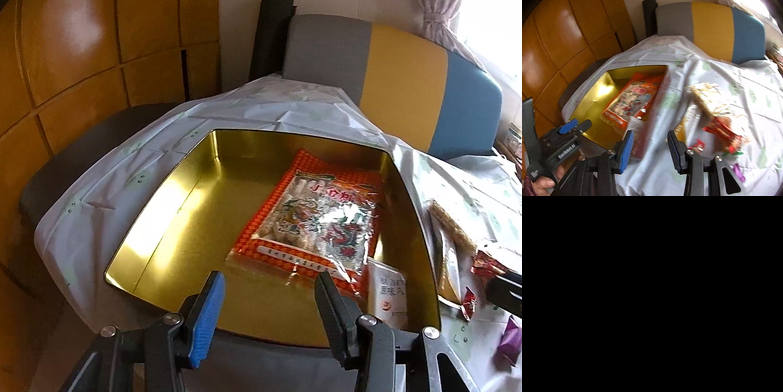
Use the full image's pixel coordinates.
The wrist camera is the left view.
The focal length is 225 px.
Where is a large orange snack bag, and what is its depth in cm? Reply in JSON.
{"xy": [318, 221], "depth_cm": 23.3}
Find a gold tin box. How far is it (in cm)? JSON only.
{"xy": [183, 225], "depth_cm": 25.2}
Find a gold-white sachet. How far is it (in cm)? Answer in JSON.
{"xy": [447, 265], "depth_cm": 19.9}
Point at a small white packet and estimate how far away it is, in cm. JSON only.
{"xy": [389, 296], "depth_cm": 16.6}
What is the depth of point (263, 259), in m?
0.21
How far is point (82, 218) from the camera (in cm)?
25.2
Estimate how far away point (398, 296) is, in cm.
16.5
